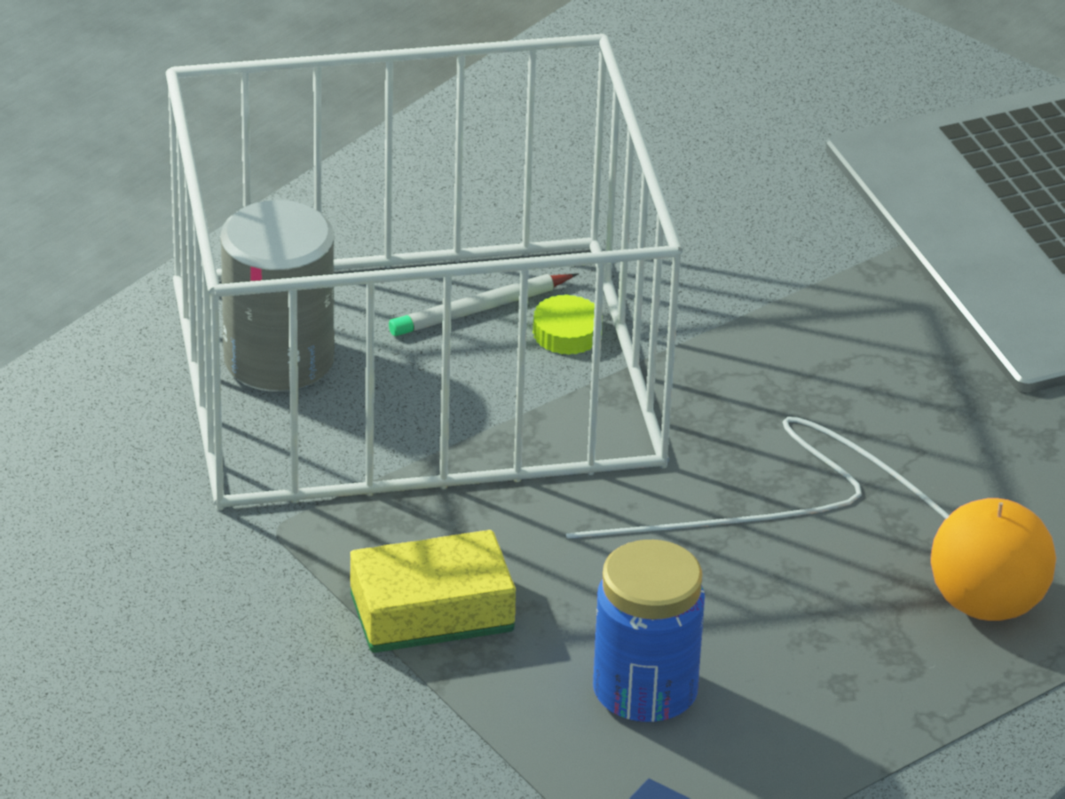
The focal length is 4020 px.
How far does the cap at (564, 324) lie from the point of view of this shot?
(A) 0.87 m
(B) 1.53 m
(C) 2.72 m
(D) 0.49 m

C

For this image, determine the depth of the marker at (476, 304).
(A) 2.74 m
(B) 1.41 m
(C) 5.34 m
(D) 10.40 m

A

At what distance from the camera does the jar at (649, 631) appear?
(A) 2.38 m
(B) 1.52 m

A

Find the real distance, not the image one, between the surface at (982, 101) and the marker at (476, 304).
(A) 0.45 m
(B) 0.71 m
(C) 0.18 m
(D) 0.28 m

A

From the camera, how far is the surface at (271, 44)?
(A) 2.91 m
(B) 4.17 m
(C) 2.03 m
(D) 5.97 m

B

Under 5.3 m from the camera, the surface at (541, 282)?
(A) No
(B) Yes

B

